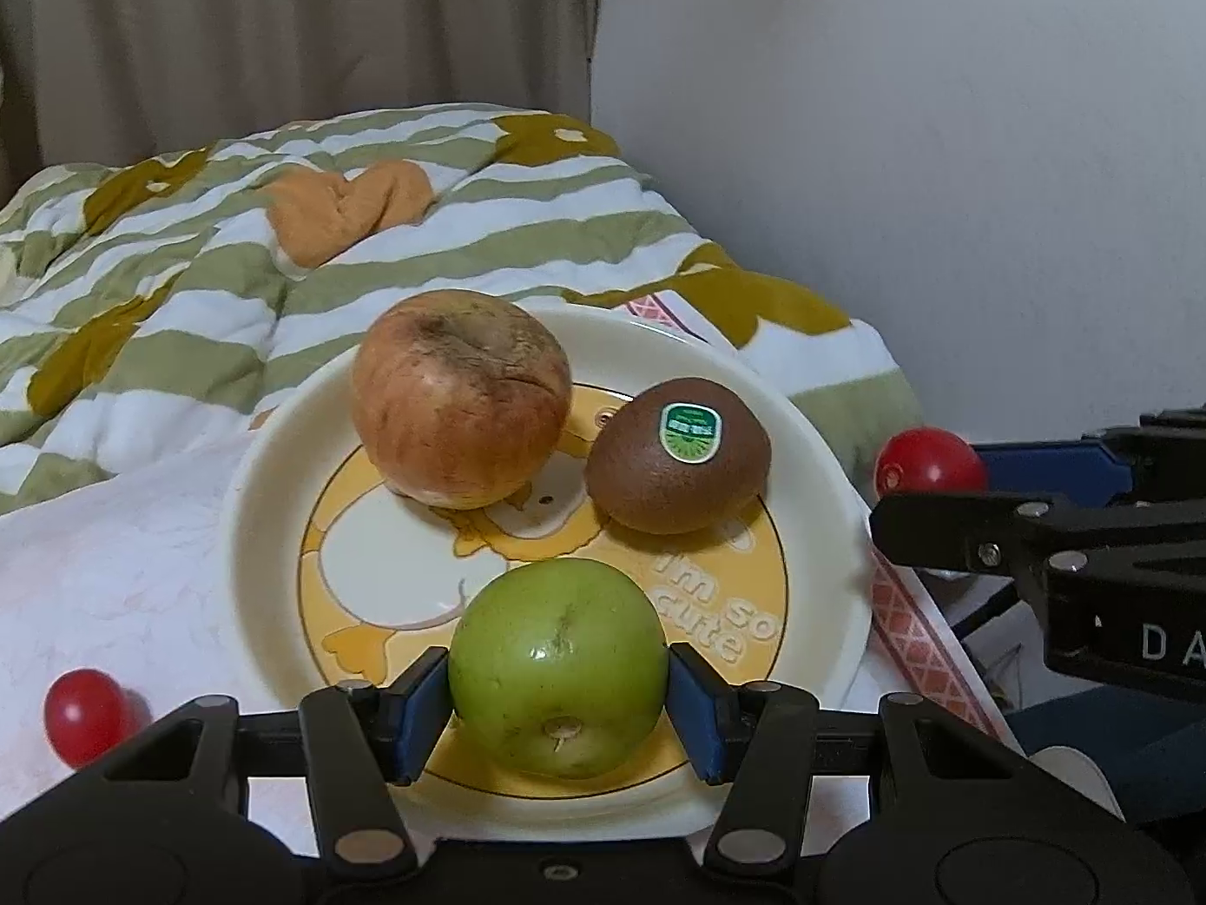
Distance from the reddish apple at pixel (461, 399) to the brown kiwi at pixel (678, 454) (centimetres)?
6.6
How far apart are the red cherry tomato at pixel (931, 462) and the cream plate at pixel (273, 465) in real space, point to point (centimetres)?
19.6
Give me the width of the green apple at pixel (557, 681), please. Use centimetres.
4.8
The brown kiwi width (centimetres)?
5.7
Give me the width of the reddish apple at pixel (461, 399), please. Use centimetres.
6.6
Which is nearer to the camera, would you say: the green apple at pixel (557, 681) or the cream plate?
green apple
